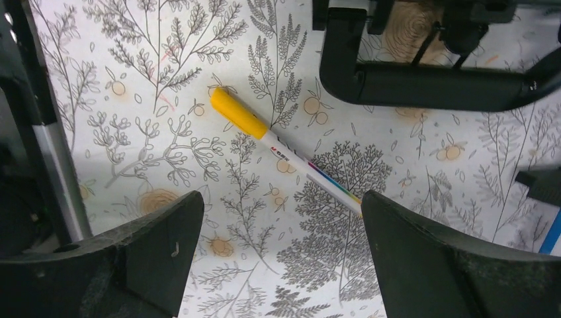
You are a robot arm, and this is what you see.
The marker located at (227,106) is to the right of the end effector, true? Yes or no? No.
How much approach distance remains between the fingertips and the marker located at (227,106), in mm? Tell me briefly. Around 64 mm forward.
